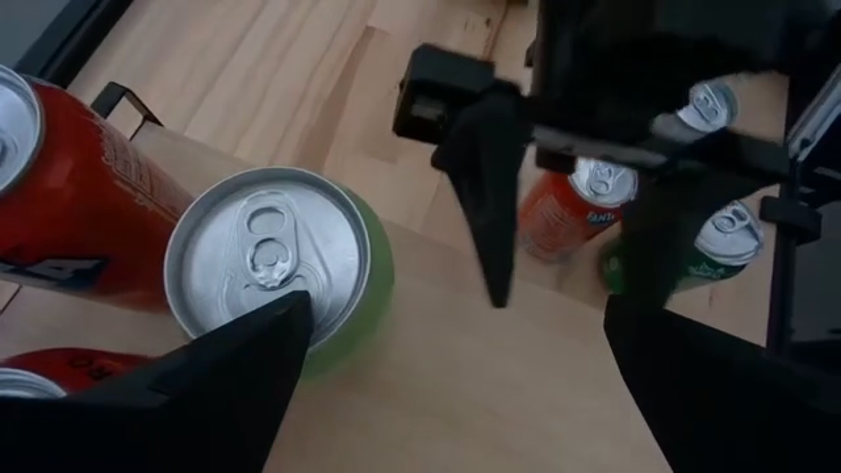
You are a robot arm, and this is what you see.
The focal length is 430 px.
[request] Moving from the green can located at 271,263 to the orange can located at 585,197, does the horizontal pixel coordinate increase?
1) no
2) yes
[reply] 2) yes
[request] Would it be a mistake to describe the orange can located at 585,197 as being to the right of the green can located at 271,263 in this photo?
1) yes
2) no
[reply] 2) no
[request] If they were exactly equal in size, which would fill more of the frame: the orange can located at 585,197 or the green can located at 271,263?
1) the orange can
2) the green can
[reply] 2) the green can
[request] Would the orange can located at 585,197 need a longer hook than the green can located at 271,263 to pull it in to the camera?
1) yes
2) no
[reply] 1) yes
